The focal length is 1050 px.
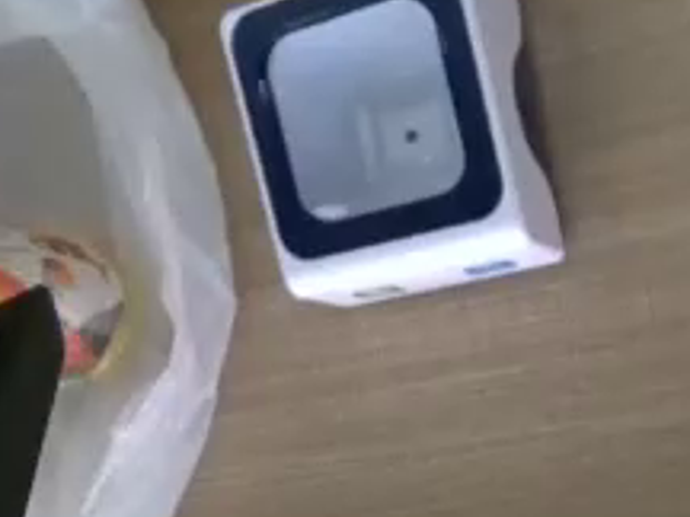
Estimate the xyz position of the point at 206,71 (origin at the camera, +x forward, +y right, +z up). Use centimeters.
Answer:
(44.6, -5.7, 7.6)

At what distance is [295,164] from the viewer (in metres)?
0.365

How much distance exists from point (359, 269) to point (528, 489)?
0.107 m

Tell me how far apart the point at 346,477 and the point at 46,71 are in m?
0.215

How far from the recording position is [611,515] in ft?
1.221

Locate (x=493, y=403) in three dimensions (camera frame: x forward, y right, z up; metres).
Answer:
(0.391, 0.056, -0.055)

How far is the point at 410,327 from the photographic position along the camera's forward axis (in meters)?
0.406

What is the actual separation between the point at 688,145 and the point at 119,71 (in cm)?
21.5

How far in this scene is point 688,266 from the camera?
1.192ft

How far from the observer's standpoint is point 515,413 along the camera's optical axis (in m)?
0.387

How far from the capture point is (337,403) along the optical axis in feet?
1.370

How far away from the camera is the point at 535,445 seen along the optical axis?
0.384 metres

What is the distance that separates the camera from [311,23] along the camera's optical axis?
1.185 feet

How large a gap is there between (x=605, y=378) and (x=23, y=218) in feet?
0.875

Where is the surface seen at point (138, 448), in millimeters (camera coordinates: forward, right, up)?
(402, -79, -74)

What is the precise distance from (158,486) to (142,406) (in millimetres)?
57

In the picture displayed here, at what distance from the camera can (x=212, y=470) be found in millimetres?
442

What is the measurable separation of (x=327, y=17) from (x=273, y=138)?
0.145ft
